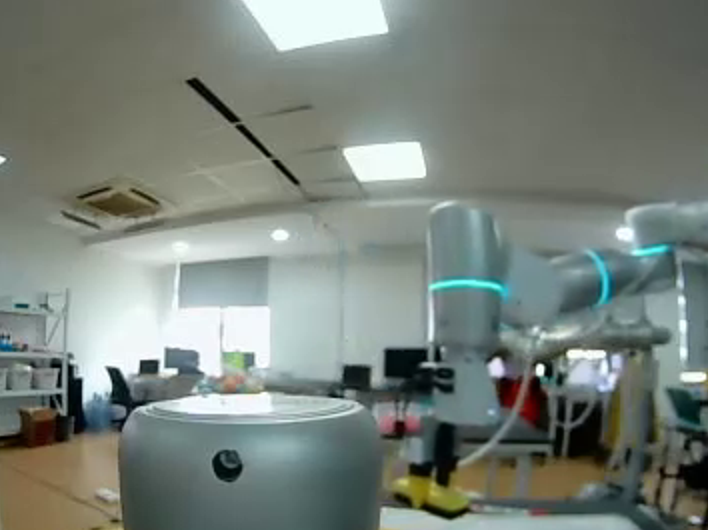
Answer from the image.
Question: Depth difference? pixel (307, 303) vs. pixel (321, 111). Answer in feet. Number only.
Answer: 7.5

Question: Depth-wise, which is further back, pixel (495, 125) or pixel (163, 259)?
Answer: pixel (163, 259)

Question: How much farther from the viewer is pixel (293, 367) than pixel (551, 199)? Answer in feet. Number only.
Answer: 3.4

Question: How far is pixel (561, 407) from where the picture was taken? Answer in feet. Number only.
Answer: 13.6

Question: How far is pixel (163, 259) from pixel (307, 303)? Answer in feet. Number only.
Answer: 7.1

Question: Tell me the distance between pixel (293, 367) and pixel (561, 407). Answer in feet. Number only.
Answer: 10.4

